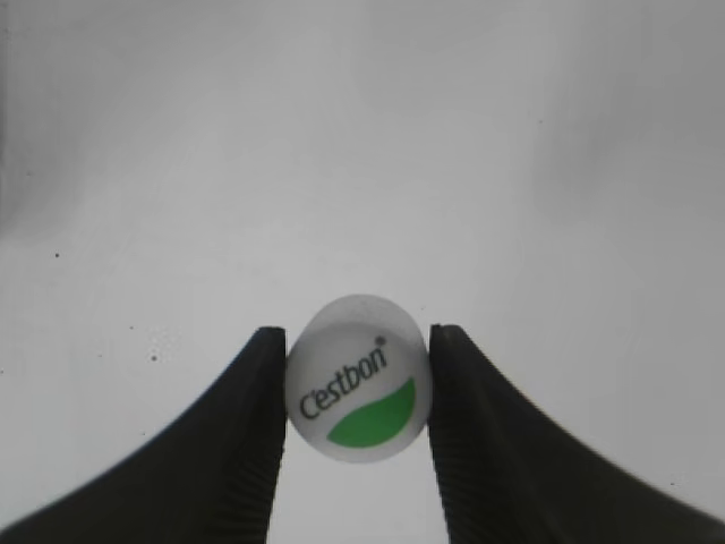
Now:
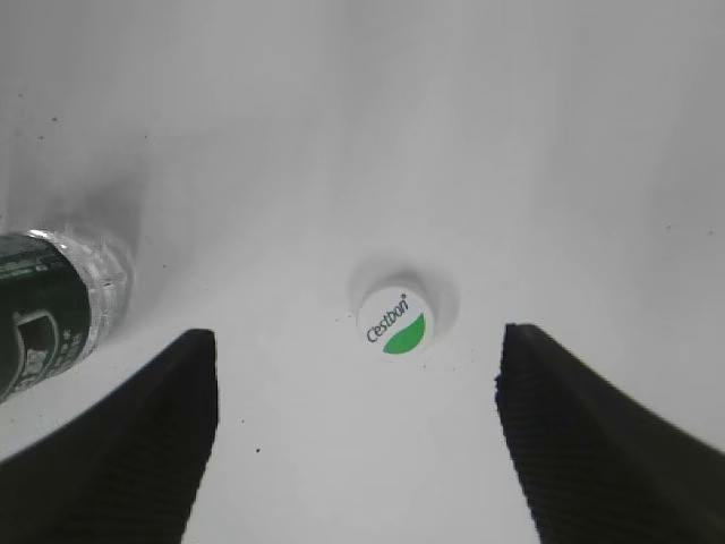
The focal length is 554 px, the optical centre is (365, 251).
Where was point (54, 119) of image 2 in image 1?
out of view
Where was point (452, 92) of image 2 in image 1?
out of view
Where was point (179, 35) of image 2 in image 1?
out of view
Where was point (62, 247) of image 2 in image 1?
out of view
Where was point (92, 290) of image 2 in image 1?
out of view
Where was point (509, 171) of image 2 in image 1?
[399, 50]
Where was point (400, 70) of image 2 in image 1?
out of view
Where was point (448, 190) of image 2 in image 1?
[335, 73]
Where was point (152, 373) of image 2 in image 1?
on the gripper
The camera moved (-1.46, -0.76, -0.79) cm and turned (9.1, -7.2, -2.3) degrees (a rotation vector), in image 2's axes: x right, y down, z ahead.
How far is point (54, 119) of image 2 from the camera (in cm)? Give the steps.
Match in image 1: out of view, so can't triangulate
Depth by eye: about 22.8 cm
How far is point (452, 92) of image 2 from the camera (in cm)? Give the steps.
Match in image 1: out of view, so can't triangulate
Depth by eye: about 20.5 cm
